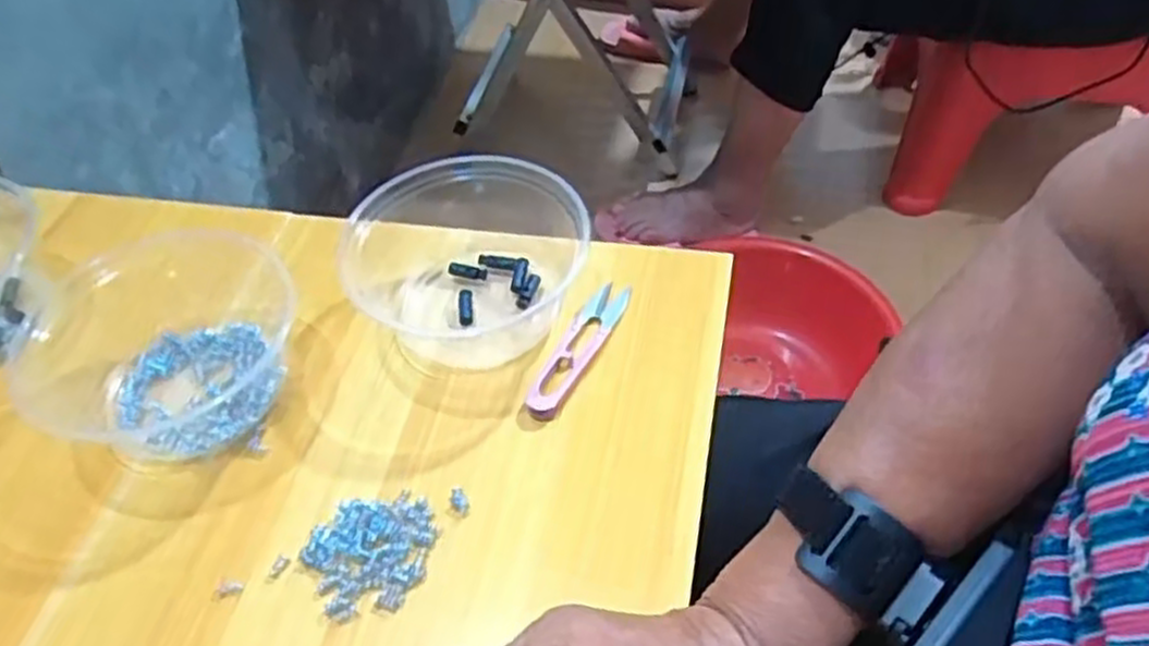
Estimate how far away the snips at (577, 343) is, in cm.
48.5
